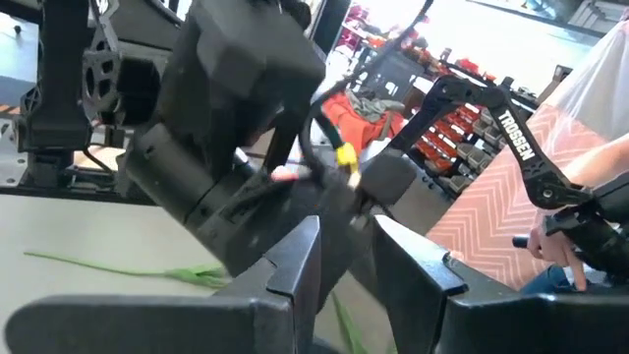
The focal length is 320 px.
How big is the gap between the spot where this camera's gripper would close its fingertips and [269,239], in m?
0.067

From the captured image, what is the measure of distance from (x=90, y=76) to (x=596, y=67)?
208.0cm

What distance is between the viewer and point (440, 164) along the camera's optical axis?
3.653 meters

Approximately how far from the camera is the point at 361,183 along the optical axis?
0.195 m

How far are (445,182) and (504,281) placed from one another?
6.136 feet

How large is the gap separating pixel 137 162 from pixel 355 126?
2.599 metres

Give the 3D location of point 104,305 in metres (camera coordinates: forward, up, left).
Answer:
(0.035, -0.014, 0.023)

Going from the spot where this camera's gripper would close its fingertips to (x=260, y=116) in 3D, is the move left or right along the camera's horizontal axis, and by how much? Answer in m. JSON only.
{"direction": "left", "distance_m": 0.037}

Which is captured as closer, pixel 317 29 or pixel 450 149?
pixel 317 29

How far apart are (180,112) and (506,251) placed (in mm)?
1989

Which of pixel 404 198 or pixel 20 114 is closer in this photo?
pixel 20 114

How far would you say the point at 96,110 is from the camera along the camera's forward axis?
197mm

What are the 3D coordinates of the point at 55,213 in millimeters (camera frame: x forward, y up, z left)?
(474, -51, 394)

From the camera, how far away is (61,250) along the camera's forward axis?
0.434m

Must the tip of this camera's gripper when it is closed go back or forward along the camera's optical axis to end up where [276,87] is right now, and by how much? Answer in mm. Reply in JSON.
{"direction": "forward", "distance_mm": 32}

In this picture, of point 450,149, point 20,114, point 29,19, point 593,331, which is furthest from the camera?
point 450,149

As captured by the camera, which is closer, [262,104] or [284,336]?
[284,336]

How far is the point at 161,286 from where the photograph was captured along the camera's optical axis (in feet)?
1.490

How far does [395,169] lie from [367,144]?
268.1cm

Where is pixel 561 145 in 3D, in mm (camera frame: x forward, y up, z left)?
(1602, 178, -1244)

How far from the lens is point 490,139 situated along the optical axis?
321.7cm

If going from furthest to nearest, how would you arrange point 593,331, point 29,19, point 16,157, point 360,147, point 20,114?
point 360,147
point 29,19
point 16,157
point 20,114
point 593,331

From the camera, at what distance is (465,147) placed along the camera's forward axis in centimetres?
345.1

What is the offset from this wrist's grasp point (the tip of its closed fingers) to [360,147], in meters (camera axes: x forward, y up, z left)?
(2.640, 0.304, -0.361)

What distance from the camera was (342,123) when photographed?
2.739 m

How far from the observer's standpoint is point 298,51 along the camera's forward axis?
5.81 inches

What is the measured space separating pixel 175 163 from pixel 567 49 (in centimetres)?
489.2
